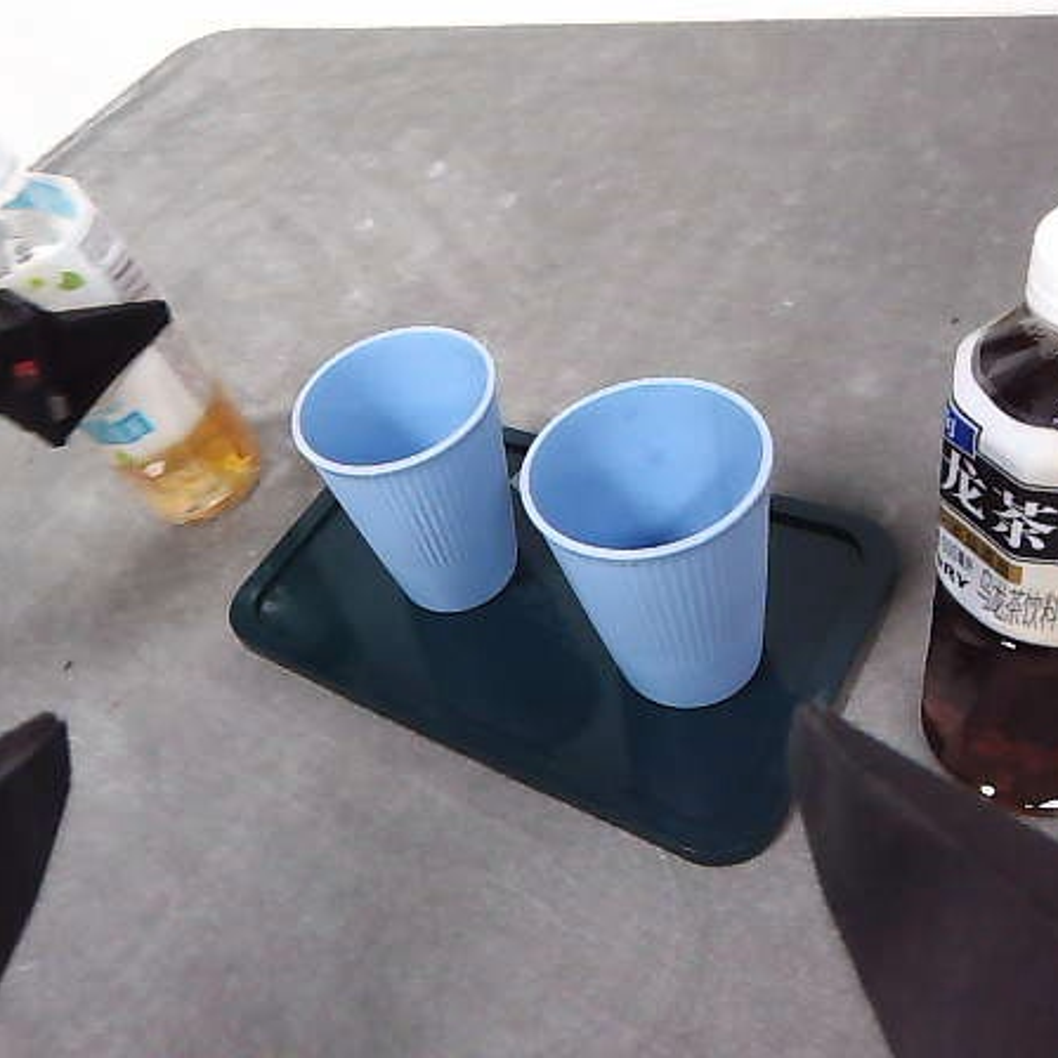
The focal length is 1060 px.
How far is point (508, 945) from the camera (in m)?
0.371
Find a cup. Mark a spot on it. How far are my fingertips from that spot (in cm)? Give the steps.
Where the fingertips would meet: at (438, 743), depth ≈ 12.3 cm
Cup: at (643, 480), depth ≈ 40.5 cm
Ahead = object depth − fingertip depth = 40.5 − 12.3 = 28.2 cm
Right of the fingertips ≈ 8.0 cm
Down from the fingertips ≈ -3.3 cm
Distance = √(ahead² + right² + down²) = √(28.2² + 8.0² + (-3.3)²) = 29.5 cm
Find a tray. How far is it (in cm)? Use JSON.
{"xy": [508, 681], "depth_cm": 43.8}
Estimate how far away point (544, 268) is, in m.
0.630
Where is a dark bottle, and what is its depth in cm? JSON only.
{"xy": [1049, 631], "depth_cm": 27.9}
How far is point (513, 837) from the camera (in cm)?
39.7
